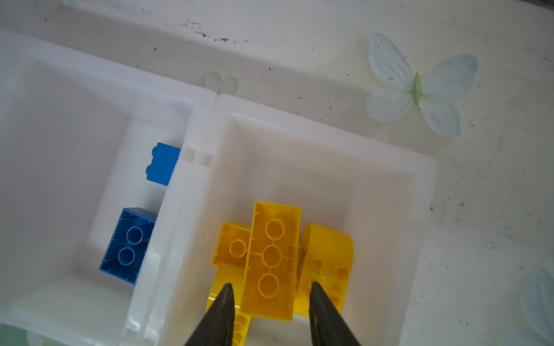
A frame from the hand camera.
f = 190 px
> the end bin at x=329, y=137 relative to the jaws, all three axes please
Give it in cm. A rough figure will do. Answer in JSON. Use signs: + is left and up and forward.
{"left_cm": -3, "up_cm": 6, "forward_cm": 4}
